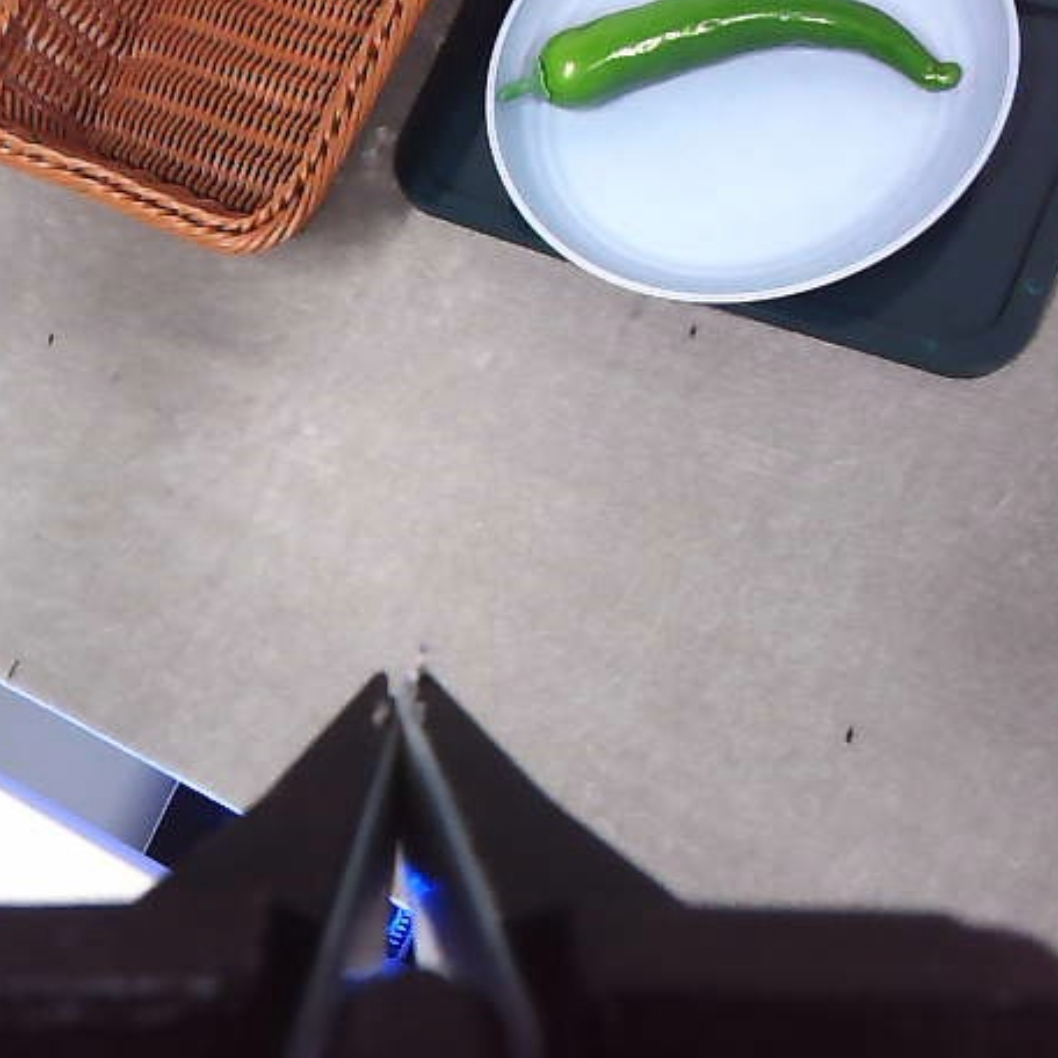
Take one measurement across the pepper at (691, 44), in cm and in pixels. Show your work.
Physical size ≈ 14.2 cm
Opposite edges: (542, 52), (915, 34)
Size in pixels = √((915 − 542)² + (52 − 34)²) = 373 px
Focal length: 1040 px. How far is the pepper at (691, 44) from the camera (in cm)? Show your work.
Distance = focal length × physical size ÷ size in pixels = 1040 × 14.2 ÷ 373 = 39.6 cm
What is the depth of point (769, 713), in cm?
38.3
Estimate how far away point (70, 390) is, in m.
0.497
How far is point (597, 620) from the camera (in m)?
0.407
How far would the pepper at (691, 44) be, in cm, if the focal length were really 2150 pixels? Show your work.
Distance = focal length × physical size ÷ size in pixels = 2150 × 14.2 ÷ 373 = 81.8 cm
